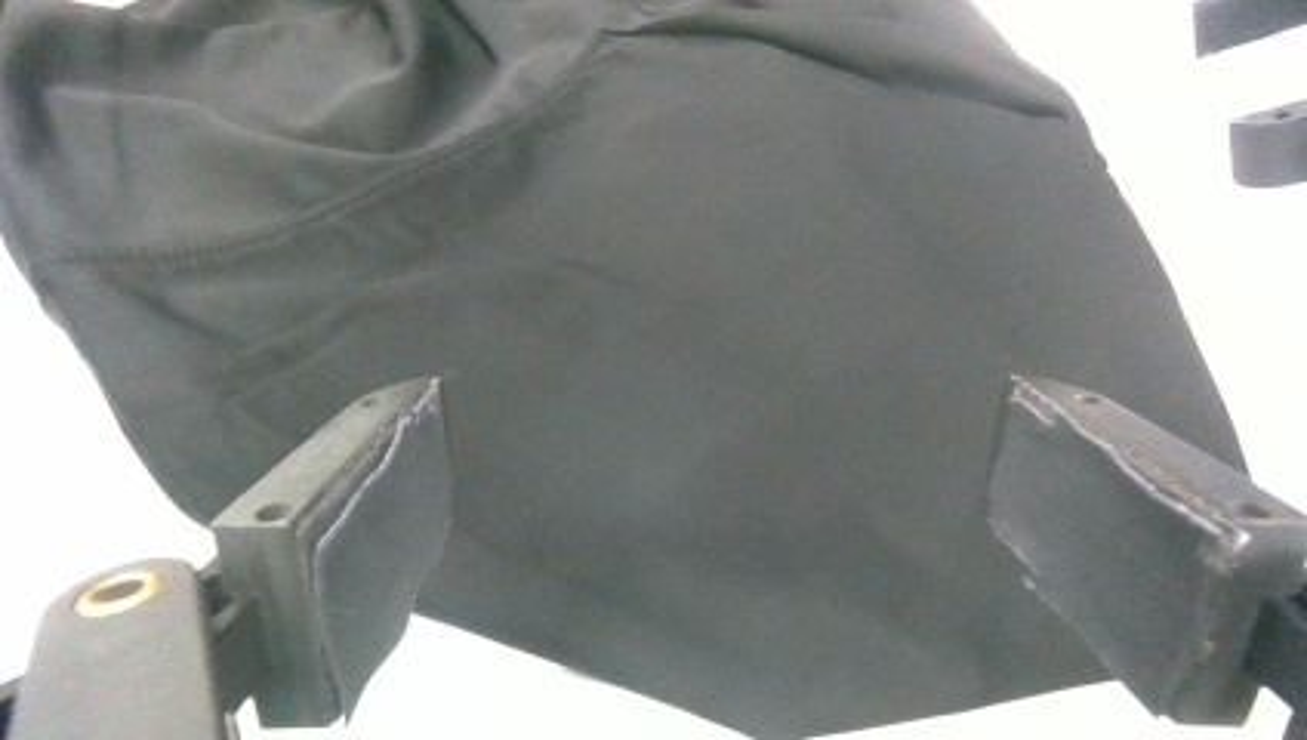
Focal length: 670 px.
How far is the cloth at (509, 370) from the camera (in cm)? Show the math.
Physical size: about 28.1 cm
Edge pixels: (94, 370), (1206, 370)
Size in the image = 1206 - 94 = 1112 px
Distance = focal length * physical size / size in the image = 670 * 28.1 / 1112 = 16.9 cm
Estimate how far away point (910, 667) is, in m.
0.13
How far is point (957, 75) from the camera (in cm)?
22.2
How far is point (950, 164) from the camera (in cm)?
20.9
